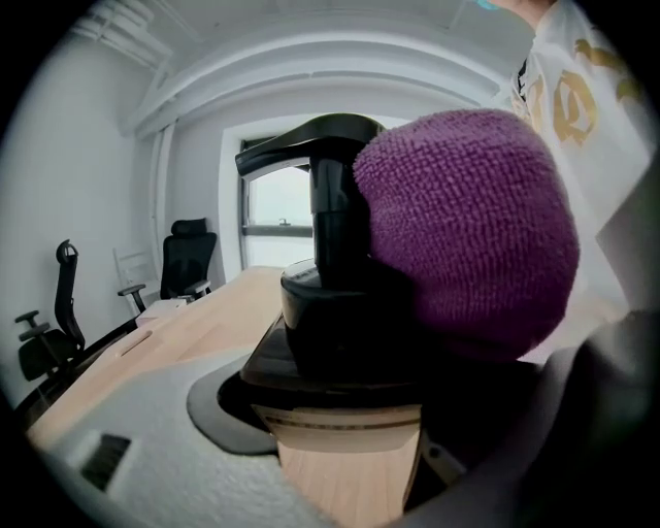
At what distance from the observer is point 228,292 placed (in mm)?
509

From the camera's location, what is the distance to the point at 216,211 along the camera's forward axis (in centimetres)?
107.8

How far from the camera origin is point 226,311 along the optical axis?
39.3 cm

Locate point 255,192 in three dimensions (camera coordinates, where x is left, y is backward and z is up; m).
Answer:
(0.774, -1.336, 0.697)

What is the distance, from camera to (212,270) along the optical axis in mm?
1203

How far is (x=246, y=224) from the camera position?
1.375 meters

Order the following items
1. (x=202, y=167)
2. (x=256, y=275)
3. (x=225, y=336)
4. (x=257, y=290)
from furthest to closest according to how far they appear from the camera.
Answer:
(x=202, y=167)
(x=256, y=275)
(x=257, y=290)
(x=225, y=336)

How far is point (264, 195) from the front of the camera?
134.2cm

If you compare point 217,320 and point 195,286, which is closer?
point 217,320

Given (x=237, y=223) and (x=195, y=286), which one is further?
(x=237, y=223)

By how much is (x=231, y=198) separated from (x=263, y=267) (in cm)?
89.4

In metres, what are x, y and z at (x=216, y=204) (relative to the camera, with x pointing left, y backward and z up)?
(0.986, -1.061, 0.493)

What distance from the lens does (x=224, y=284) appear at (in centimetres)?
123.7

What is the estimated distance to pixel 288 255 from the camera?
147.0 centimetres

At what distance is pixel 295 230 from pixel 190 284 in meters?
0.986

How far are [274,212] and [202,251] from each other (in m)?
0.717

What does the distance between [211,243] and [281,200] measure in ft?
2.341

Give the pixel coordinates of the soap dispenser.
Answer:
[330, 310]
